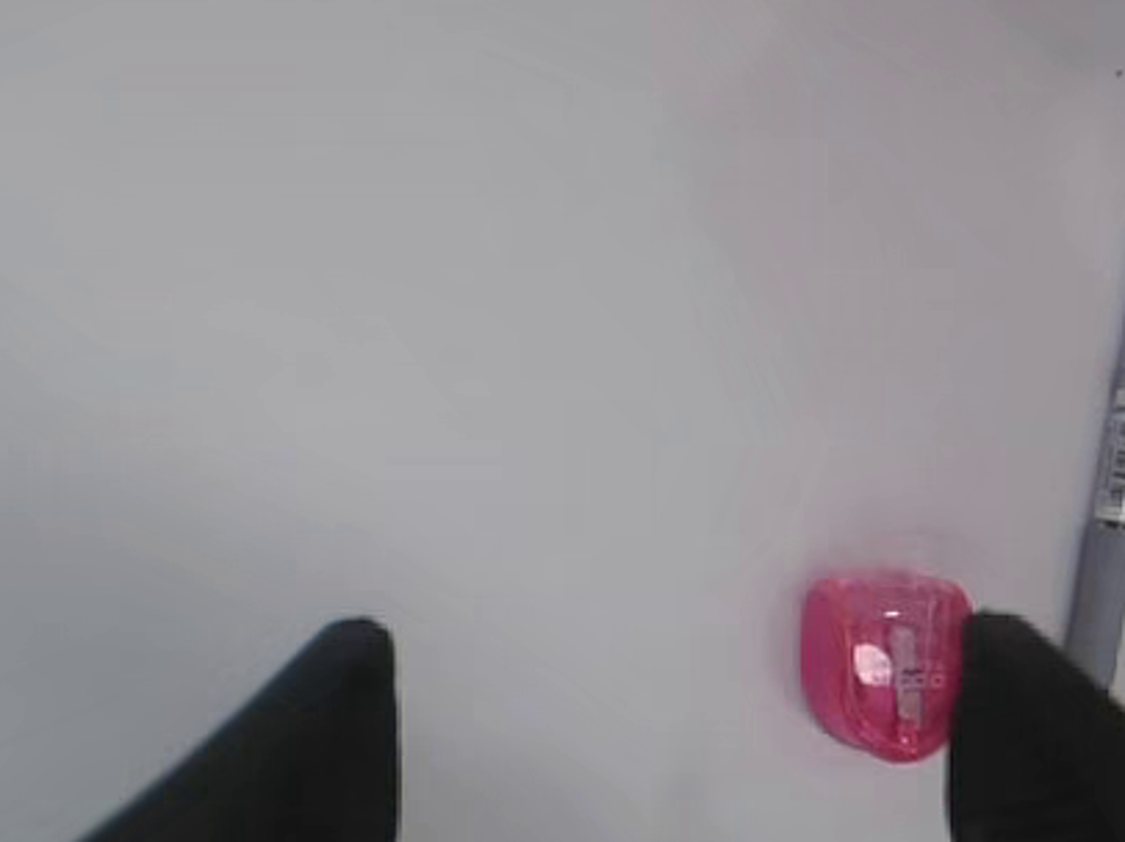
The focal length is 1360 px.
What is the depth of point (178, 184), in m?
0.279
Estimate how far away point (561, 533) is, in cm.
29.8
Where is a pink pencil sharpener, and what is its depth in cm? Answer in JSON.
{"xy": [882, 635], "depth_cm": 30.3}
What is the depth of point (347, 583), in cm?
28.2
